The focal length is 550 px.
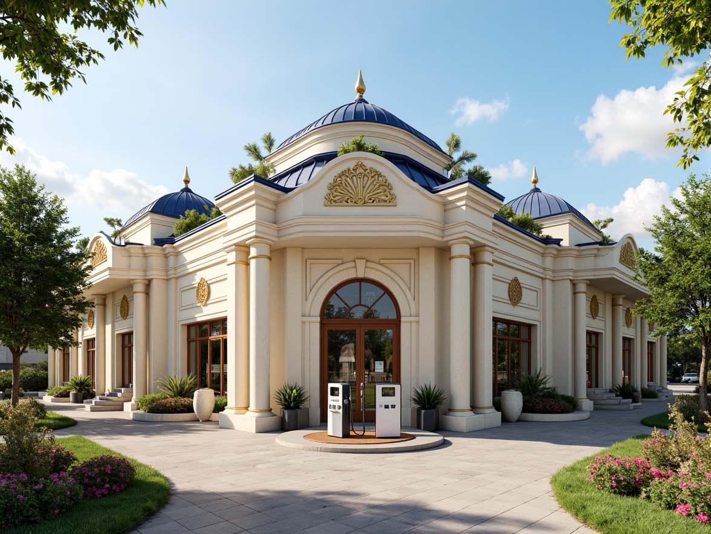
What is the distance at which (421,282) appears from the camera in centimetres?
1574

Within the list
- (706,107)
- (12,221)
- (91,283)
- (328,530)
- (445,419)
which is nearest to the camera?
(328,530)

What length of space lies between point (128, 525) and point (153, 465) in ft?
13.4

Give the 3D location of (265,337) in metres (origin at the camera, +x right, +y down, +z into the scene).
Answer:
(-2.45, 1.93, 15.01)

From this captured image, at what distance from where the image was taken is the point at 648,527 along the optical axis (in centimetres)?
608

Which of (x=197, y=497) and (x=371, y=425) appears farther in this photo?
(x=371, y=425)

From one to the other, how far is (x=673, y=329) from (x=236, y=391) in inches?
569

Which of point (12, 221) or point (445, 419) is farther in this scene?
point (12, 221)

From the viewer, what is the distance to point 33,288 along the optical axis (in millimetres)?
17772

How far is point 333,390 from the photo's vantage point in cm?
1272

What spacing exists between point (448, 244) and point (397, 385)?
15.0ft

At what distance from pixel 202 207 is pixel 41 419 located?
42.2 feet

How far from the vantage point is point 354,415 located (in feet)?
51.3

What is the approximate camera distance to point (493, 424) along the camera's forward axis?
1564 cm

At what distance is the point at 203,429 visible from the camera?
50.5ft

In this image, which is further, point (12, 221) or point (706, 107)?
point (12, 221)

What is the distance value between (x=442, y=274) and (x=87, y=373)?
21856 mm

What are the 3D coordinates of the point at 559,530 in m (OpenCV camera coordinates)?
(2.37, 3.05, 6.38)

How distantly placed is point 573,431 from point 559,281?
7728mm

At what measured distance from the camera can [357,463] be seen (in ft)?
33.5

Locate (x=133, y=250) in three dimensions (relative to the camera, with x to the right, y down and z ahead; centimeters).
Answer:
(-875, -63, 2160)

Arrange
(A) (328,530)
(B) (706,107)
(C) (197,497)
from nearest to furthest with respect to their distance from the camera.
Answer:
(A) (328,530) < (C) (197,497) < (B) (706,107)

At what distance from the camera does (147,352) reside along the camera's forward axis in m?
21.4
